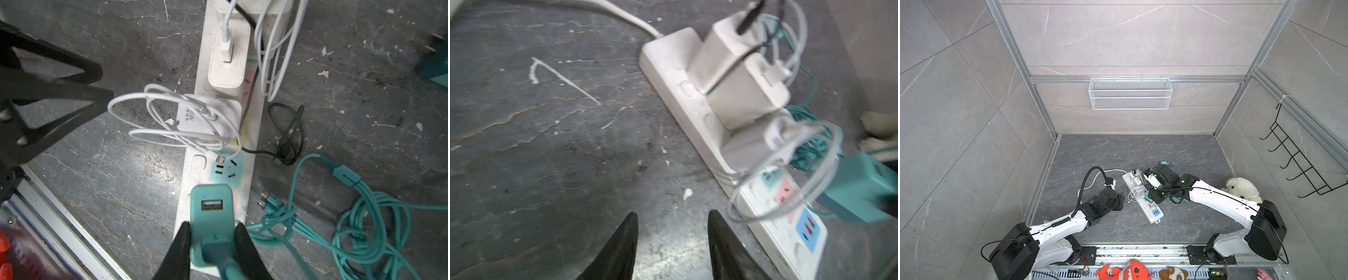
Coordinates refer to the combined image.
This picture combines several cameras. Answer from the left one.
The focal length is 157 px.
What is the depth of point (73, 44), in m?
0.238
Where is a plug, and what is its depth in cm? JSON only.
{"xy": [210, 210], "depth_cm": 9.0}
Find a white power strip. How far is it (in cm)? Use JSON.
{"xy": [191, 180], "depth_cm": 17.9}
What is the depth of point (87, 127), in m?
0.234
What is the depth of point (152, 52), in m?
0.217
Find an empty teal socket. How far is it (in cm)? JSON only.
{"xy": [226, 169], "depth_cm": 17.2}
